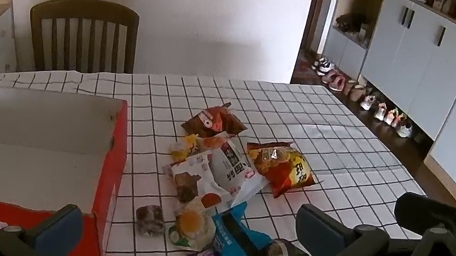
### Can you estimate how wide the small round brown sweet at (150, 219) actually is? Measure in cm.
~3.4 centimeters.

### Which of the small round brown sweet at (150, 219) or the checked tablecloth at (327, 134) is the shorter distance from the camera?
The small round brown sweet.

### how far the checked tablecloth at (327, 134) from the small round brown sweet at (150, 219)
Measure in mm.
~429 millimeters.

